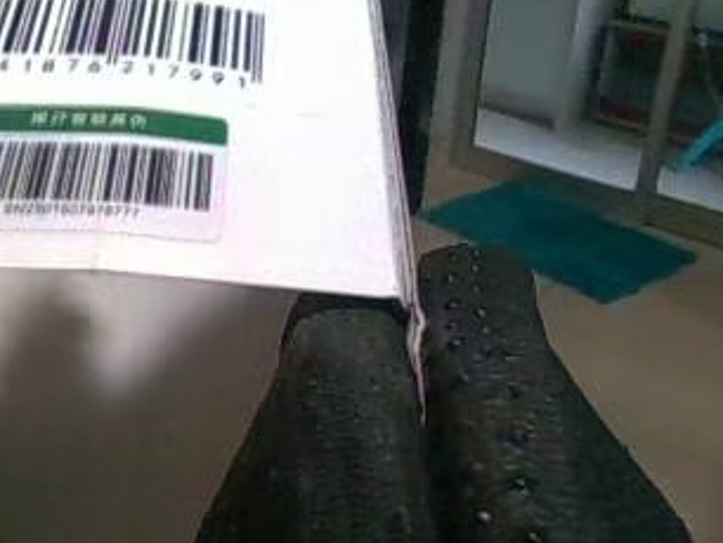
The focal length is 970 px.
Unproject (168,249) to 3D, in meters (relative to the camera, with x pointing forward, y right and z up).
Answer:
(0.084, -0.017, 0.002)

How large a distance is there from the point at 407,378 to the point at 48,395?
0.191 feet

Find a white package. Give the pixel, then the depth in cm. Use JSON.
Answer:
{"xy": [69, 135], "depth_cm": 9.2}

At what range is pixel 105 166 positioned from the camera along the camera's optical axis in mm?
89

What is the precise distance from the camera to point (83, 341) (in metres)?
0.113

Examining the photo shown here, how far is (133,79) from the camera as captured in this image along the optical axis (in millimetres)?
98

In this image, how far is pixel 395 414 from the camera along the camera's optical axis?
66mm

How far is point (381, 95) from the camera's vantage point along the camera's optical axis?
110mm

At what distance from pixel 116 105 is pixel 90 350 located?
3.2cm

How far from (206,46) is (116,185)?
0.079 feet

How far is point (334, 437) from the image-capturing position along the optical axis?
6.4 centimetres

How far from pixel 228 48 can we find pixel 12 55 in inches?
0.90

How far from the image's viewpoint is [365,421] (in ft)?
0.213

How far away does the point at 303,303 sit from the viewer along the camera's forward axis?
0.083 m

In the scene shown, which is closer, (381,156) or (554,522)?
(554,522)

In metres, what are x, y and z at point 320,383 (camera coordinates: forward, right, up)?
(0.068, -0.003, -0.008)
